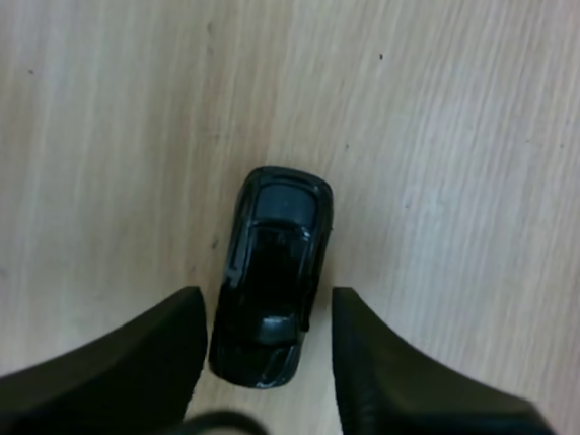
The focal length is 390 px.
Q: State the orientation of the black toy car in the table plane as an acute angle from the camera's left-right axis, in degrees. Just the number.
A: 79
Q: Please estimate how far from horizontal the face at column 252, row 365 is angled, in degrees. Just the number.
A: 9
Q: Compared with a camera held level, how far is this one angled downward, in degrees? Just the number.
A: 80
